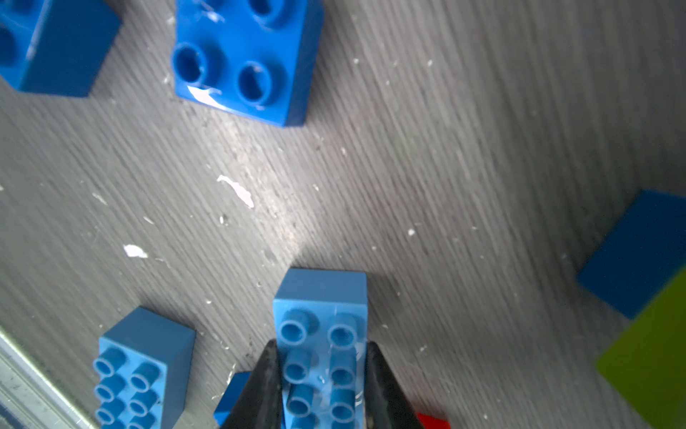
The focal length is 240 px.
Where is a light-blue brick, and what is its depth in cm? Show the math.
Location: (320, 300)
Opposite edges: (278, 348), (365, 348)
Size in the image = 365 - 278 = 87 px
True size: about 2.9 cm
Distance = focal length * true size / size in the image = 240 * 2.9 / 87 = 8.0 cm
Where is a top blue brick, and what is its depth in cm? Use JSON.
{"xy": [55, 34], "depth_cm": 6.9}
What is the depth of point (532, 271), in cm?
8.2
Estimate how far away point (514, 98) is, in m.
0.07
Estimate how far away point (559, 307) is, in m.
0.09
